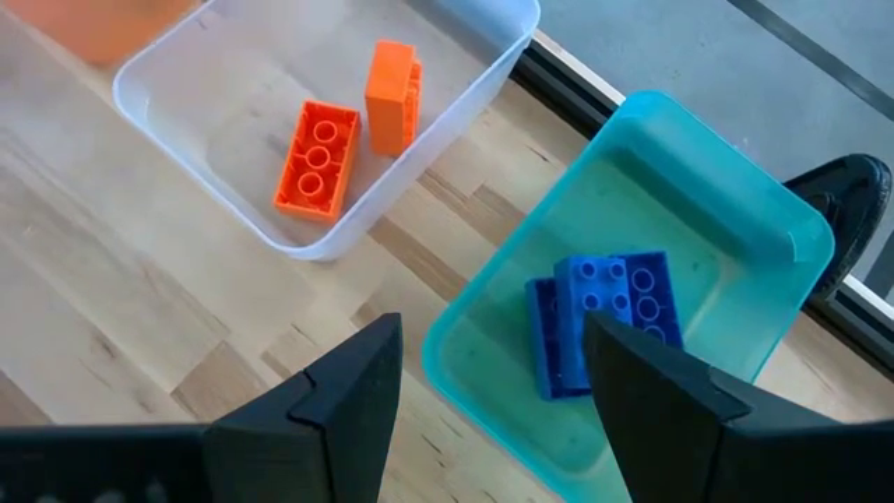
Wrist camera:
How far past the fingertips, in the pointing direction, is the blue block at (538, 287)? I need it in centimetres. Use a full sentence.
In the pointing direction, the distance still to close between the jaws and the blue block at (538, 287) is 12.8 centimetres.
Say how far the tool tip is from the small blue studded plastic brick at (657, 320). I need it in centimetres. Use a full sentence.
From the fingertips, the distance to the small blue studded plastic brick at (657, 320) comes to 17.0 centimetres.
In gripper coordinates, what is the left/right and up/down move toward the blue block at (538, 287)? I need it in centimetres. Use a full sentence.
In the gripper frame, pointing the fingers straight at the blue block at (538, 287) calls for a shift of 3.4 centimetres right and 4.8 centimetres down.
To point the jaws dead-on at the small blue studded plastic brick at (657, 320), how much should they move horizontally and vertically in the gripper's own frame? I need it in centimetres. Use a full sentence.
In gripper coordinates, pointing the fingers straight at the small blue studded plastic brick at (657, 320) calls for a shift of 9.9 centimetres right and 6.6 centimetres down.
